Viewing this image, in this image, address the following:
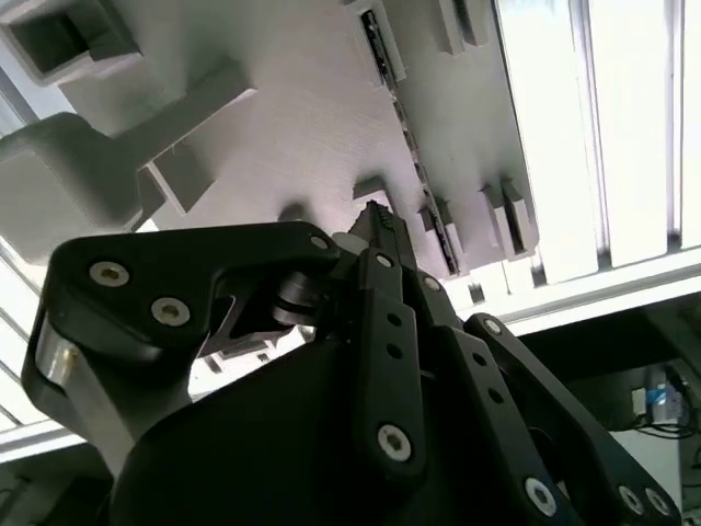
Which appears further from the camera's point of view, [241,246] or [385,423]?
[241,246]

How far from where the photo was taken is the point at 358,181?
0.236 meters

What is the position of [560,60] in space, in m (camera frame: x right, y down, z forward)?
(0.101, -0.095, 0.206)

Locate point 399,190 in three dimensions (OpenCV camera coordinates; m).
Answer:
(0.027, -0.038, 0.238)

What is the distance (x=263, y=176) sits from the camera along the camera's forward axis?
236 millimetres

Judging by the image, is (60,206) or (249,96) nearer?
(60,206)

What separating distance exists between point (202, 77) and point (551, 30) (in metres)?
0.167

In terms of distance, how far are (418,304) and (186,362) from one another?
0.066m

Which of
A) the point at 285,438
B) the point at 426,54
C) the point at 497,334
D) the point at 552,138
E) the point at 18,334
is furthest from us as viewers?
the point at 18,334

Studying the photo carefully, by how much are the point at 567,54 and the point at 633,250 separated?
126mm

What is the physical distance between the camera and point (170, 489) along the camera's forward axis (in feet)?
0.174

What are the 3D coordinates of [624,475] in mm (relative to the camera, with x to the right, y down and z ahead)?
(55, 43, 86)

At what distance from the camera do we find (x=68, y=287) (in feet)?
0.228

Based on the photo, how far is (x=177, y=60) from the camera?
0.680 feet

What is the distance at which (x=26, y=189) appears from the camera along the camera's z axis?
92 millimetres

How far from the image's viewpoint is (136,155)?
4.40 inches

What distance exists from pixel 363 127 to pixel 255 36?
6.6 centimetres

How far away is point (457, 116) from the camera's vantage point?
0.216 m

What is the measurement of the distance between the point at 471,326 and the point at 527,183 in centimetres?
14.2

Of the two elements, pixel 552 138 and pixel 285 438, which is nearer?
pixel 285 438

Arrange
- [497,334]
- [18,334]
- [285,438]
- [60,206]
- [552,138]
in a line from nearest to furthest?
[285,438] < [60,206] < [497,334] < [552,138] < [18,334]

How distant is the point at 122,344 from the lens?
7.0cm

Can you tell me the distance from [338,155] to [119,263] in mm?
164
